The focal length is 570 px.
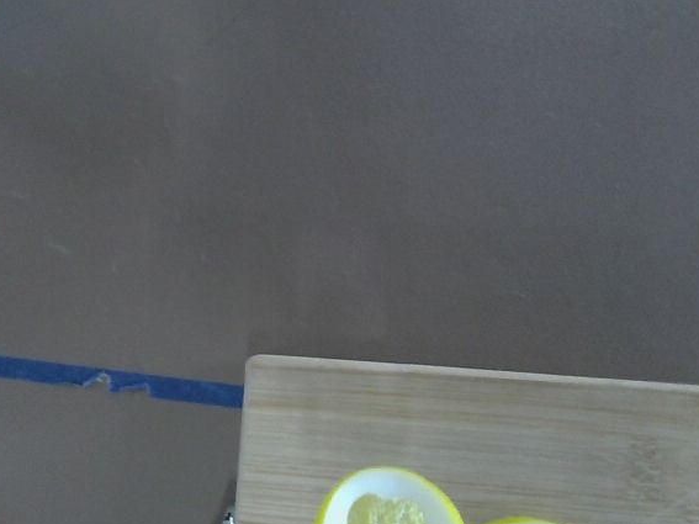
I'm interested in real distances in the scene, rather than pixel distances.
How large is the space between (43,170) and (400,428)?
0.208 meters

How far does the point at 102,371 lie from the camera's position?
26.1 cm

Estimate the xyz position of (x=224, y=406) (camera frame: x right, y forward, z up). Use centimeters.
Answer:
(-5.6, 25.2, -6.4)

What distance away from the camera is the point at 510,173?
0.821ft

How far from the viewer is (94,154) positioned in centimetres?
27.4

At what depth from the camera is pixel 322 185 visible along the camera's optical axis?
259 millimetres

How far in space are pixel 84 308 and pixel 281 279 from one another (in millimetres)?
96

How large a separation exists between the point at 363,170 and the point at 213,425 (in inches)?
5.21

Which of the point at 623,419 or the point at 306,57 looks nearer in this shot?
the point at 623,419

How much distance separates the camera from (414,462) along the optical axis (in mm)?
224

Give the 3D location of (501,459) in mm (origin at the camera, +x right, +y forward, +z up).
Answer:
(59, 220, -77)

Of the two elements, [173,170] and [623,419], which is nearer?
[623,419]

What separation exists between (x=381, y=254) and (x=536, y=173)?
7.6 cm

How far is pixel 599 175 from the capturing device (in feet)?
0.806

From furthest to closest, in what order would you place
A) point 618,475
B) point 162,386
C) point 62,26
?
point 62,26 > point 162,386 > point 618,475

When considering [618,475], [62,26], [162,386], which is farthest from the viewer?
[62,26]

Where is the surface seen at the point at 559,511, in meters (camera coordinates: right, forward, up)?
(0.080, 0.217, -0.095)

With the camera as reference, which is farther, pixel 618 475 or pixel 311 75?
pixel 311 75

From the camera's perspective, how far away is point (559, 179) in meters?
0.248

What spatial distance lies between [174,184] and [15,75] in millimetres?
103

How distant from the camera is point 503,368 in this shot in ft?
0.791

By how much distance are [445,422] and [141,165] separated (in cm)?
18.1

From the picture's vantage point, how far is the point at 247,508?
0.230 m
